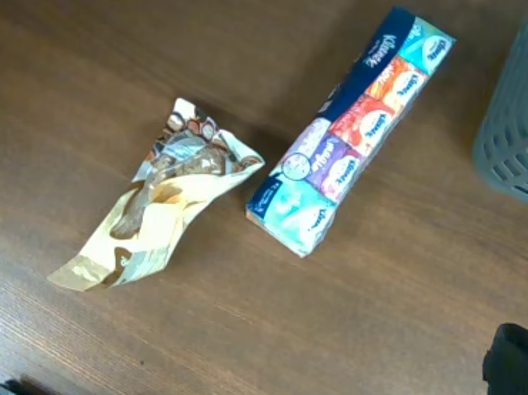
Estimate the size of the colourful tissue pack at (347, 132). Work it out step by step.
True size ≈ 26.4 cm
Edges: (274, 236), (426, 23)
Apparent size = √((426 − 274)² + (236 − 23)²) = 262 px
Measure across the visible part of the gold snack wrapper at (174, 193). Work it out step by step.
True size ≈ 17.6 cm
Edges: (108, 286), (221, 130)
Apparent size = √((221 − 108)² + (286 − 130)²) = 193 px
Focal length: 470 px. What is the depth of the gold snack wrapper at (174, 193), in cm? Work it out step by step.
Depth = focal length × true size ÷ apparent size = 470 × 17.6 ÷ 193 = 42.9 cm
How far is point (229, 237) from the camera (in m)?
0.472
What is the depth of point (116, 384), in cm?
43.7
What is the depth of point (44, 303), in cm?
45.0
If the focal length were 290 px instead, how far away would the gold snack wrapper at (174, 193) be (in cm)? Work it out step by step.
Depth = focal length × true size ÷ apparent size = 290 × 17.6 ÷ 193 = 26.4 cm
